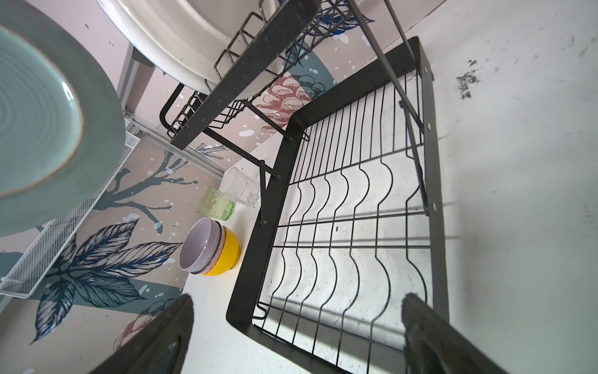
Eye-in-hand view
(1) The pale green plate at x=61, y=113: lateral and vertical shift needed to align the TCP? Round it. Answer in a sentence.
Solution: That's 23 centimeters to the left and 5 centimeters up.
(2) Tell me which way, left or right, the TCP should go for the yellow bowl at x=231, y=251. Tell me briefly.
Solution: Easy: left.
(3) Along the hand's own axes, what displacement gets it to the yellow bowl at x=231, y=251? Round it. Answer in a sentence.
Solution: Measured from the fingertips in gripper coordinates, the yellow bowl at x=231, y=251 lies 15 centimeters to the left, 26 centimeters down and 31 centimeters forward.
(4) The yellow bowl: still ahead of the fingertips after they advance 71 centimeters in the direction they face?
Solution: no
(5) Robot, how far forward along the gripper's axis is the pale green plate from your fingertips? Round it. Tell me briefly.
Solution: Still 15 centimeters.
